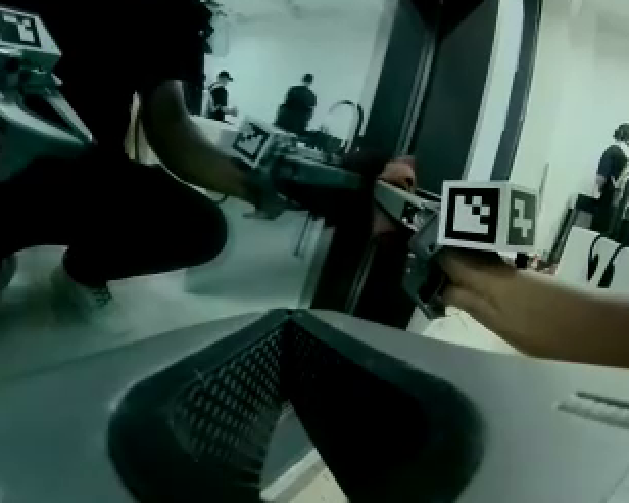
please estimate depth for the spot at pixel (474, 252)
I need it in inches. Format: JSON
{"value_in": 12.0}
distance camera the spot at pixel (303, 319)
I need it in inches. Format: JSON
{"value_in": 4.3}
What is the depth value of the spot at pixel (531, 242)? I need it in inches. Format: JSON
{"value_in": 11.3}
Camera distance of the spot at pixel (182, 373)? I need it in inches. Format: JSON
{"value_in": 2.9}
